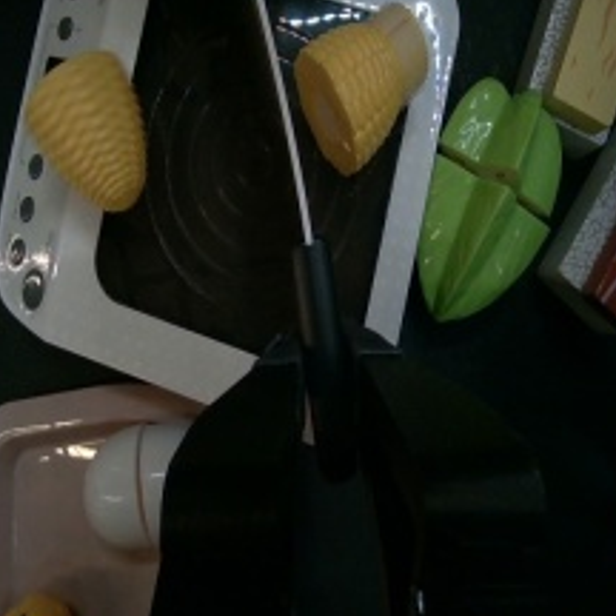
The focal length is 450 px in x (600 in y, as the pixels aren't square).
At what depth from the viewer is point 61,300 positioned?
17.4cm

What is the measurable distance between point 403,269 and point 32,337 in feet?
0.559

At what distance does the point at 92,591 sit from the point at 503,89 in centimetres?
24.3

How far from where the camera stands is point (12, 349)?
0.204 metres

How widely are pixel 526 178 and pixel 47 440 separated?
223 millimetres

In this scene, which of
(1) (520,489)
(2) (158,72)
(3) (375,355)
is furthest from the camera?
(2) (158,72)

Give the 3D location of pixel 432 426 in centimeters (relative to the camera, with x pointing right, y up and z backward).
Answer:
(2.3, -1.6, -8.4)

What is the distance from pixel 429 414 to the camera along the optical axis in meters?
0.087

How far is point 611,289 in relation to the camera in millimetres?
180

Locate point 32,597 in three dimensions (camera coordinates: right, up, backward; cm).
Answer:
(-12.1, -9.5, -19.4)

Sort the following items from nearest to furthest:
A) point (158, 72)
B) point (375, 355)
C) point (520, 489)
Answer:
1. point (520, 489)
2. point (375, 355)
3. point (158, 72)

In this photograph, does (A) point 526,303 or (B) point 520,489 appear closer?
(B) point 520,489

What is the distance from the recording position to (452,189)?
0.605ft

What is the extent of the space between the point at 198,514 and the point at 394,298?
4.94 inches

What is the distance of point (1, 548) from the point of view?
200 mm

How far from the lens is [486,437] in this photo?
80 millimetres

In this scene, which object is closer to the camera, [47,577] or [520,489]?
[520,489]

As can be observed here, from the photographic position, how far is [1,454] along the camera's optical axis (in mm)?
199

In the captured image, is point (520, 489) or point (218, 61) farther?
point (218, 61)

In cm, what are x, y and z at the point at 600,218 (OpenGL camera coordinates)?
(12.3, 2.8, -19.1)

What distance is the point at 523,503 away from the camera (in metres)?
0.072

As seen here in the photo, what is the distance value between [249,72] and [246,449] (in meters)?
0.134

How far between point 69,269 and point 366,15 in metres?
0.142
